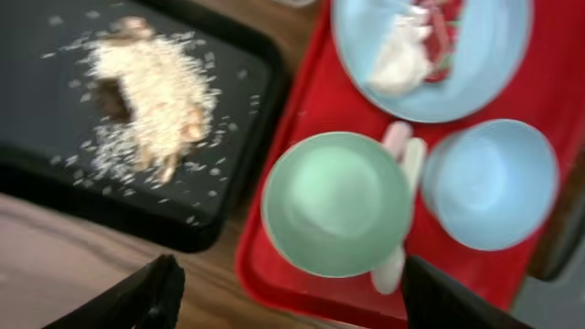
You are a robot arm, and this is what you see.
[request] Can you tell me whether the beige food scraps at x=151, y=91 or pixel x=543, y=88 is closer to the camera? Reply in plain English.
[reply] The beige food scraps at x=151, y=91 are closer to the camera.
[request] please estimate depth for the black tray at x=55, y=119
Reply in plain English.
[reply] It's roughly 24.9 centimetres from the lens.
[request] Estimate the distance between the camera and pixel x=283, y=243. Reply in plain English.
[reply] 25.3 centimetres from the camera.
[request] What's the camera's distance to pixel x=188, y=134? Reply in plain English.
[reply] Approximately 26.2 centimetres.
[request] How far away does pixel x=299, y=138 sit from the point where this was shot? Reply in plain English.
[reply] The depth is 28.0 centimetres.
